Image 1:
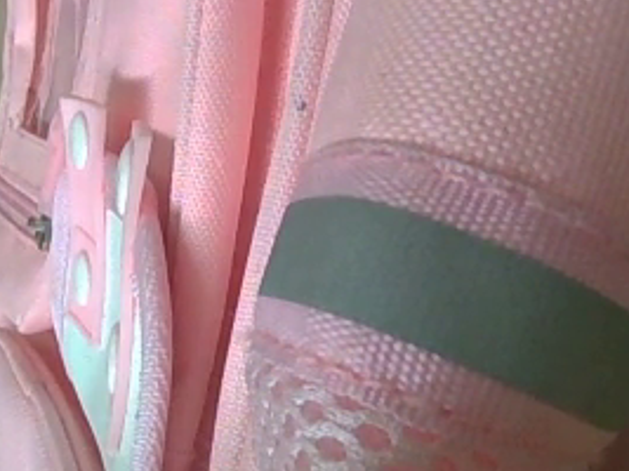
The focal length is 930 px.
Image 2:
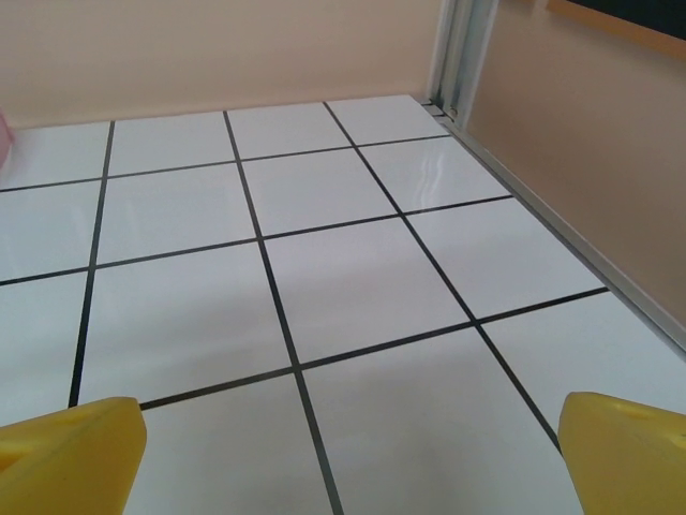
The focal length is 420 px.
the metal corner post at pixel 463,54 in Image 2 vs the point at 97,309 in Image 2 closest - the point at 97,309 in Image 2
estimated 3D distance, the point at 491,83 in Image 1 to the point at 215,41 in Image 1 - 7.6 centimetres
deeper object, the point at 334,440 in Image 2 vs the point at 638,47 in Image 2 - the point at 638,47 in Image 2
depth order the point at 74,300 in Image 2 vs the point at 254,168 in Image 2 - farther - the point at 254,168 in Image 2
